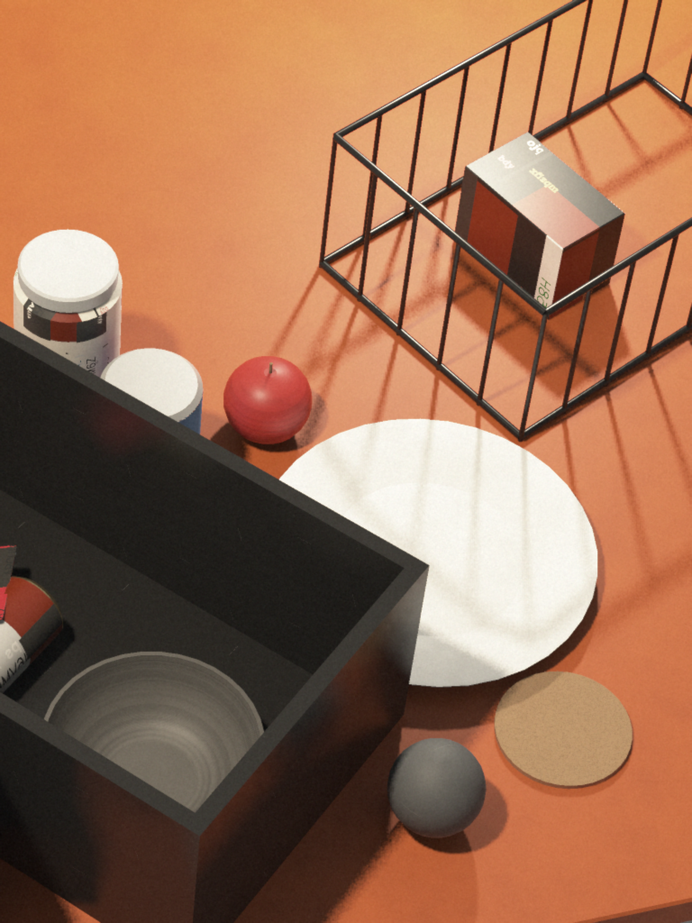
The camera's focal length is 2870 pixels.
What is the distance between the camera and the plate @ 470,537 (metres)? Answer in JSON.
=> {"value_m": 2.11}
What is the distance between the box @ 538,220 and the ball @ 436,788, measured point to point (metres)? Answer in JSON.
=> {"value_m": 0.52}
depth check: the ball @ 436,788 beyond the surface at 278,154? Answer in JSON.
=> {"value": false}
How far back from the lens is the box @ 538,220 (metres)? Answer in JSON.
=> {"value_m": 2.22}
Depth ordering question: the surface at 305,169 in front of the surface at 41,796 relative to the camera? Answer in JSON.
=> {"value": false}
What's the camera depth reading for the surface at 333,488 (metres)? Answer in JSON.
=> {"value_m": 2.12}
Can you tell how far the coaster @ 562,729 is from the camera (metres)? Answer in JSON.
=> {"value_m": 2.01}
